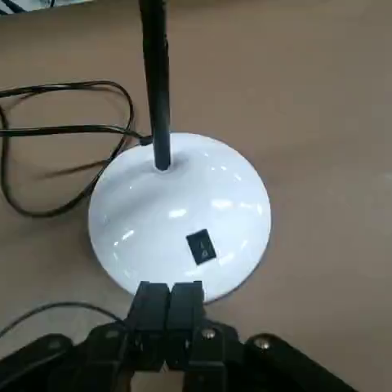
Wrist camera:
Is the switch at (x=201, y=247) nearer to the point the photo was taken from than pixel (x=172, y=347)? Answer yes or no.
no

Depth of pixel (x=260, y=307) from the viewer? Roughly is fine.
22 cm

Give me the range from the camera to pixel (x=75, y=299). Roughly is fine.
22 cm

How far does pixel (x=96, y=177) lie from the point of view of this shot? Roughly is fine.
26 cm

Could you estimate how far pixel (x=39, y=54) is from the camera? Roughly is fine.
31 cm

